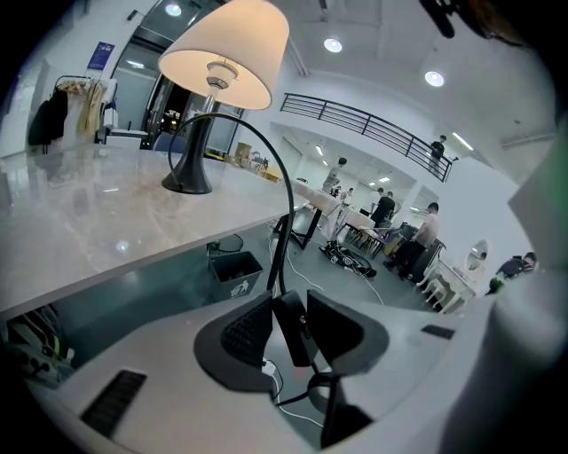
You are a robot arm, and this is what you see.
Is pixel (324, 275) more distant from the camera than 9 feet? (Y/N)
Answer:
N.
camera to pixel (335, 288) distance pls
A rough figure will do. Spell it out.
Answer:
Four feet.
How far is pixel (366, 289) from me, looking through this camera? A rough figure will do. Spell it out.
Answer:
Five feet.
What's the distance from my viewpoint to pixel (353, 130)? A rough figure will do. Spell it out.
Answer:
Eleven feet.
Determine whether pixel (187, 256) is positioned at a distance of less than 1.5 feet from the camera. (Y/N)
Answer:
N.
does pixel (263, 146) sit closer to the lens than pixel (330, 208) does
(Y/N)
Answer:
N.
